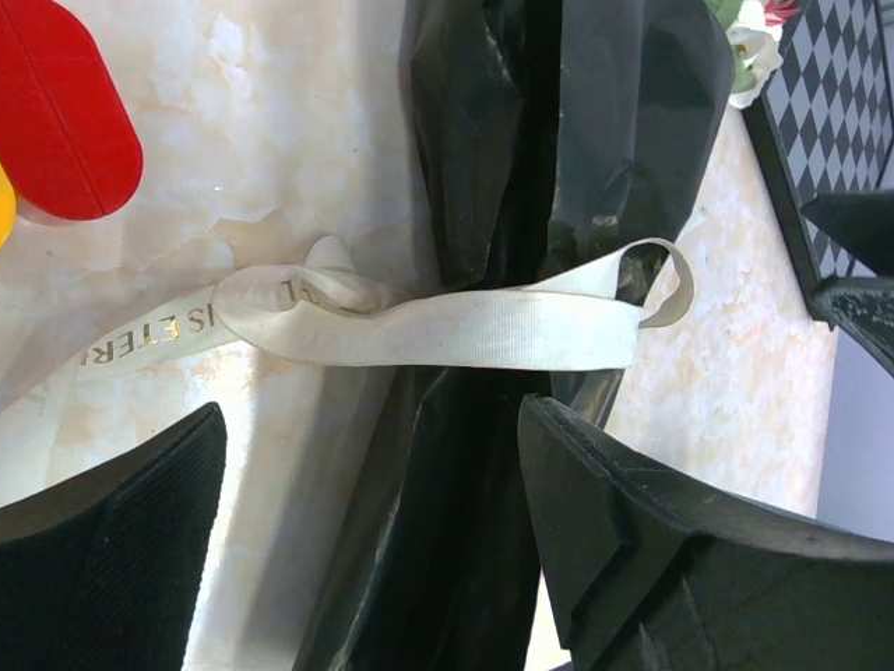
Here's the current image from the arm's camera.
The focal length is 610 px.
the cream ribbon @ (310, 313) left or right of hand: Left.
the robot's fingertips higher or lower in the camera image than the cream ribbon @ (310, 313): Lower.
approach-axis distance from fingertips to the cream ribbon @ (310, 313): 6.0 centimetres.
